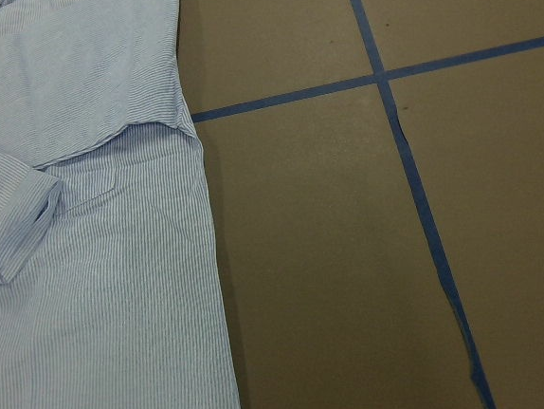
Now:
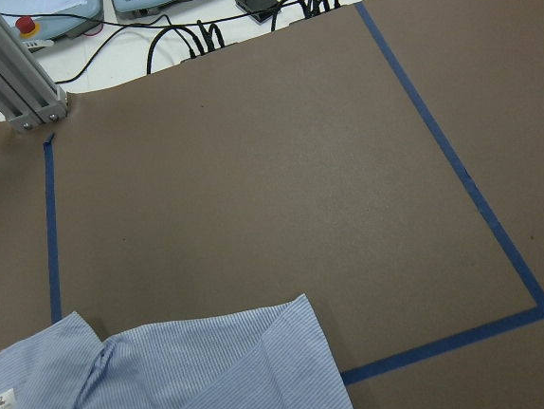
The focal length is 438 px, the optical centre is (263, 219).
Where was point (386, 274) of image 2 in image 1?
[258, 45]
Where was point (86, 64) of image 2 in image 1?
out of view
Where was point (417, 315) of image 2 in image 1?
[274, 75]
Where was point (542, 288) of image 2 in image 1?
[382, 60]
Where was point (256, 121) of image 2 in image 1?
out of view
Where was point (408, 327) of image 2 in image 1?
[264, 83]
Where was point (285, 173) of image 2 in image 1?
out of view
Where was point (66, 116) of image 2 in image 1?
out of view
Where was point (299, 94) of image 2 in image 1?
out of view
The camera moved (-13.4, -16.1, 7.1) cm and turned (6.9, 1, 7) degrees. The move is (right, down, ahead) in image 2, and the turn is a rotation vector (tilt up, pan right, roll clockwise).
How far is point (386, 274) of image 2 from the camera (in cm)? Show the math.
Match in image 1: (258, 45)
Lens distortion: small
Without the rotation = (258, 45) rotated by (-6.9, -1, -7) degrees = (233, 106)
Shift in y = 106 - 274 = -168 px
Pixels from centre = 106 - 219 = -113 px
Depth = (focal length · move down - pixels from centre · move ahead) / shift = (438 · (-16.1) - (-113) · 7.1) / (-168) = (-7051.8 - (-802.3)) / (-168) = -6249.5 / (-168) = 37.2 cm
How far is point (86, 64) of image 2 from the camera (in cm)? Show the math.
Match in image 1: out of view, so can't triangulate
Depth by eye ≈ 73.1 cm
